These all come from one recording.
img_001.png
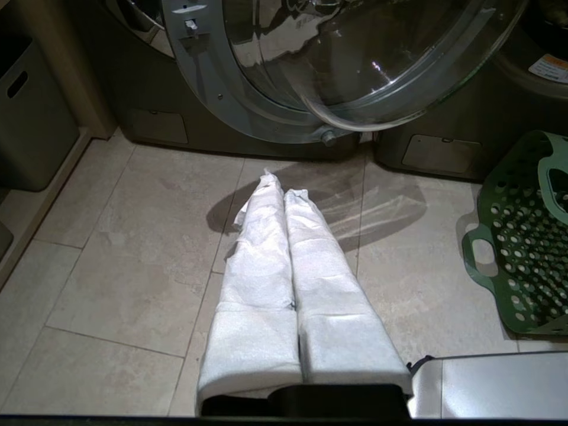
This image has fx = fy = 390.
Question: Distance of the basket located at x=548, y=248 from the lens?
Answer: ~93.8 cm.

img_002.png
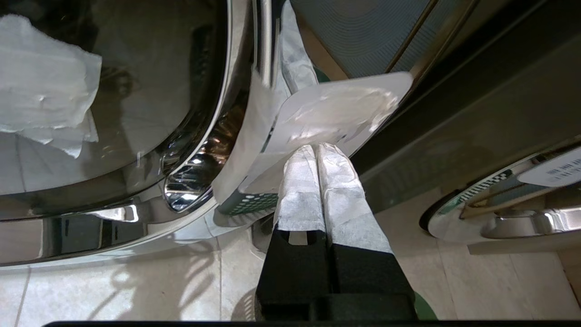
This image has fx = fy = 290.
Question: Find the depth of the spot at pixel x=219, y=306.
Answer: ~64.7 cm.

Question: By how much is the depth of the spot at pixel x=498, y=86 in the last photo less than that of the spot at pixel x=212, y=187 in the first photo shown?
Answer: 95.5 cm.

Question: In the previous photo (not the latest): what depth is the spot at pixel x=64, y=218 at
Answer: ~105.5 cm.

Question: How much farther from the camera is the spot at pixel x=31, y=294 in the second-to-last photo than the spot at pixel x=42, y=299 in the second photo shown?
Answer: 38.1 cm.

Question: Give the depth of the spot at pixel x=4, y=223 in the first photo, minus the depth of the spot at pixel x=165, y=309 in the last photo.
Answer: 36.1 cm.

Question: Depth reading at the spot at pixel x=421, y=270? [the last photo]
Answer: ~89.9 cm.

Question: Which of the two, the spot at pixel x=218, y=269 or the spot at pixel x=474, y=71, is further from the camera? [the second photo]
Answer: The spot at pixel x=218, y=269.

